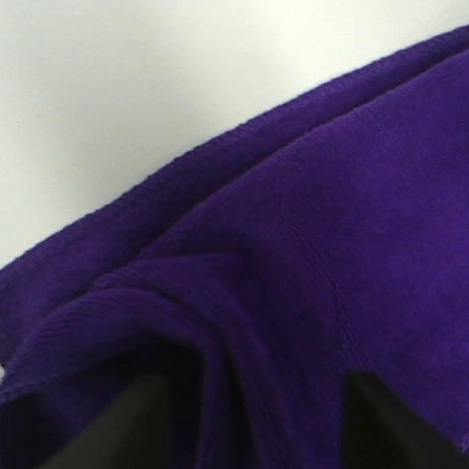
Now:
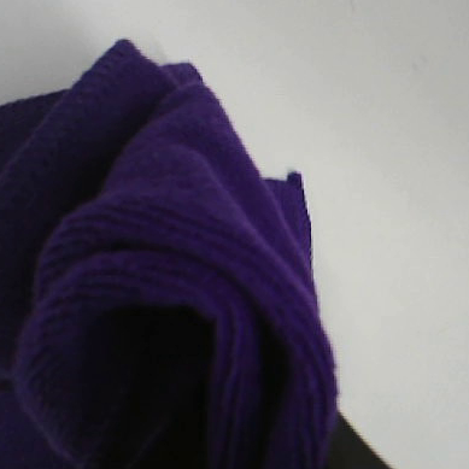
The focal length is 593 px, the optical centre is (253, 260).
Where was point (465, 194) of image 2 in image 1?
out of view
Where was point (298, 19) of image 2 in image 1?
out of view
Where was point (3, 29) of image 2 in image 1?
out of view
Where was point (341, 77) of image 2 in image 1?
out of view
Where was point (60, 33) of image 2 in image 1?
out of view
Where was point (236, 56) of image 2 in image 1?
out of view
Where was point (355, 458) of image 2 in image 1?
on the gripper
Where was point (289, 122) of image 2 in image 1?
out of view
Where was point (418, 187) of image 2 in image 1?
out of view
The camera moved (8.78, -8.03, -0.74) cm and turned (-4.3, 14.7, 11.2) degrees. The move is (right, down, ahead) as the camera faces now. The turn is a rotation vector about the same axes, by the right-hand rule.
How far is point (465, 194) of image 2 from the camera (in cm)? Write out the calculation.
Same point in image 1: out of view, so can't triangulate
Depth by eye ≈ 28.4 cm
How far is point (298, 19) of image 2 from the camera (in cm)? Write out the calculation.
Same point in image 1: out of view, so can't triangulate
Depth by eye ≈ 25.8 cm
